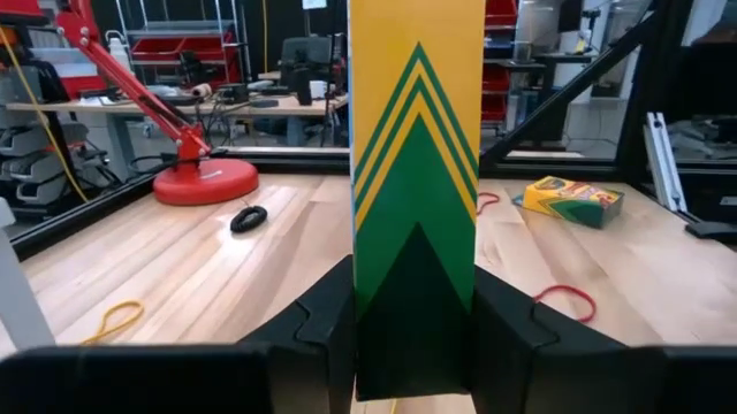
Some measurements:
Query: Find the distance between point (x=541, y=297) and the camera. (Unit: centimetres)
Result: 31.1
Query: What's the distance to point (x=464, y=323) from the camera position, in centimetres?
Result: 8.2
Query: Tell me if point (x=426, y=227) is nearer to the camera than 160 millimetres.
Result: yes
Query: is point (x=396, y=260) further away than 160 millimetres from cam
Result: no
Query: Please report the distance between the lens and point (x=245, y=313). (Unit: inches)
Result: 11.7
